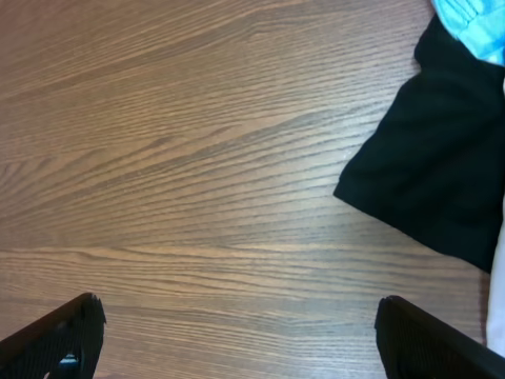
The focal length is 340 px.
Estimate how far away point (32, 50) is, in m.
0.44
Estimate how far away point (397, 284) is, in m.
0.29
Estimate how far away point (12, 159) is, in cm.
47.0
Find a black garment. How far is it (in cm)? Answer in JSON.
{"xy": [431, 167], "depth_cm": 26.2}
